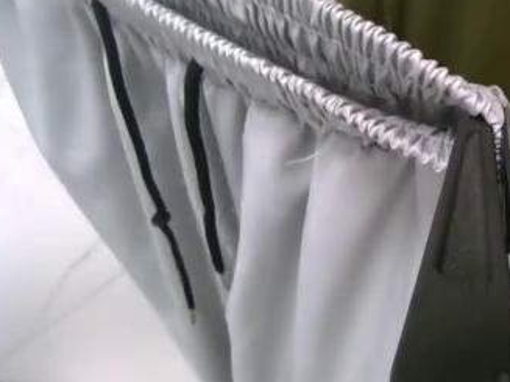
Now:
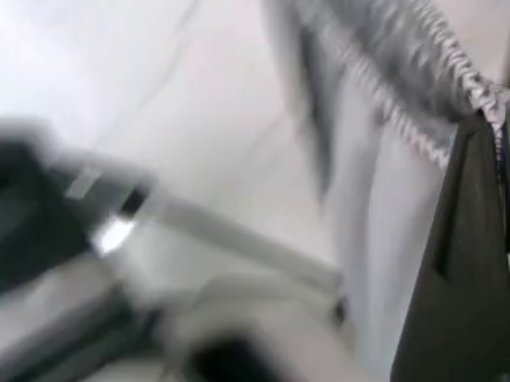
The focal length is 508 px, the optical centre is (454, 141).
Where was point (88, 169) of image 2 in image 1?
out of view
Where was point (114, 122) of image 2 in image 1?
out of view
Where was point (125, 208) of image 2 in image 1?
out of view
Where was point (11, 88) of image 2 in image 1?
out of view
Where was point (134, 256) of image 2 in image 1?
out of view
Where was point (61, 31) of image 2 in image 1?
out of view
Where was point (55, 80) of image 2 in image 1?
out of view
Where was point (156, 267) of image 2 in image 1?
out of view
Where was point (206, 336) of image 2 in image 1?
out of view
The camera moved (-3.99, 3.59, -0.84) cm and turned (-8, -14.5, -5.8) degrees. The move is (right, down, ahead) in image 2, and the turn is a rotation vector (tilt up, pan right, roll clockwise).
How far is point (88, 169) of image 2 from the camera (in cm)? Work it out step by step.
In image 1: out of view, so can't triangulate
Depth: about 115.6 cm
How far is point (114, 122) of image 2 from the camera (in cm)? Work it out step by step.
In image 1: out of view, so can't triangulate
Depth: about 124.1 cm
